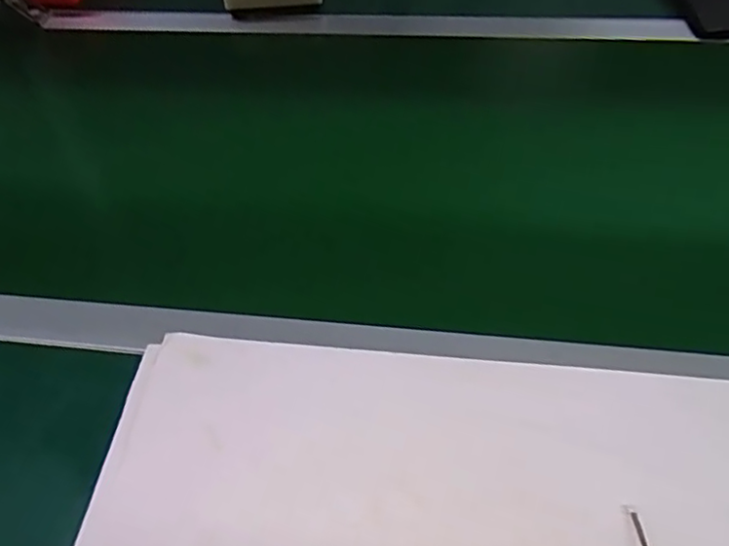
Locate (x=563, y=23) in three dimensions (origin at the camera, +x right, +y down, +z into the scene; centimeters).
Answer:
(23.2, -29.2, 73.2)

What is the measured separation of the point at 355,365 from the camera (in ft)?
1.385

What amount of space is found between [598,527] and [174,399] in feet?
0.874

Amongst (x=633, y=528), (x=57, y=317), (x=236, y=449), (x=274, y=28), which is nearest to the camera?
(x=633, y=528)

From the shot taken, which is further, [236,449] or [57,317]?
[57,317]

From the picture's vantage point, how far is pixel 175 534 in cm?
35.9

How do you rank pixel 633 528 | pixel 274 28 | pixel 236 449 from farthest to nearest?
1. pixel 274 28
2. pixel 236 449
3. pixel 633 528

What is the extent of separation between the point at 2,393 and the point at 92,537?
0.127 metres

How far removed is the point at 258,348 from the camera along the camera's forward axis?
0.432 m

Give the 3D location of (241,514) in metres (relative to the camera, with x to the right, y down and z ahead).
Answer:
(-0.072, 0.141, 0.366)

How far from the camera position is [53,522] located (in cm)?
36.5

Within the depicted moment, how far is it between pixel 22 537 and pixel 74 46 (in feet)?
2.083

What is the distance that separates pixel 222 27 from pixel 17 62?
0.263 m

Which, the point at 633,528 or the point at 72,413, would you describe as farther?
the point at 72,413

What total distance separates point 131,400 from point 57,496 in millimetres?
69

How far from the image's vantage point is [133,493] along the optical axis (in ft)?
1.225

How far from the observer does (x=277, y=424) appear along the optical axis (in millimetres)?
396

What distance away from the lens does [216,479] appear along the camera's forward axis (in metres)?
0.376

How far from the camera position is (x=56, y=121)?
780mm

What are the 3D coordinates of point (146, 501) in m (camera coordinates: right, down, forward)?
(-0.130, 0.136, 0.370)

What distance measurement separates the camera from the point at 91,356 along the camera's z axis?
0.432m

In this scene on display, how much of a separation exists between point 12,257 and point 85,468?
0.509 metres

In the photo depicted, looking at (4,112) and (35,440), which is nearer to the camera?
(35,440)
